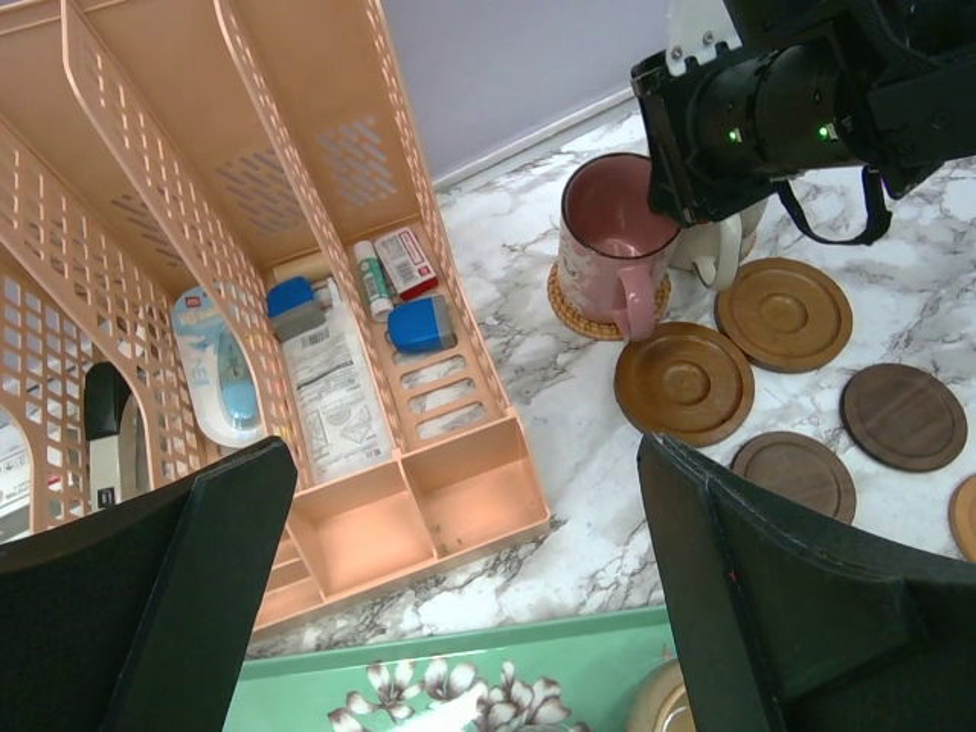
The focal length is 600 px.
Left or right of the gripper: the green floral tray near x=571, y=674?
right
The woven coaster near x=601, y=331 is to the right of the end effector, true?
yep
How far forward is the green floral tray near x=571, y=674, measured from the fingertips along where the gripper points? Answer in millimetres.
19 millimetres
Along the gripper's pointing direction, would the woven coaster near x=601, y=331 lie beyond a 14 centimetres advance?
yep
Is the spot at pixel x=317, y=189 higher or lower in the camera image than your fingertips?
higher
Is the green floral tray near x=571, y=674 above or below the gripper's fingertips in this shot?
below
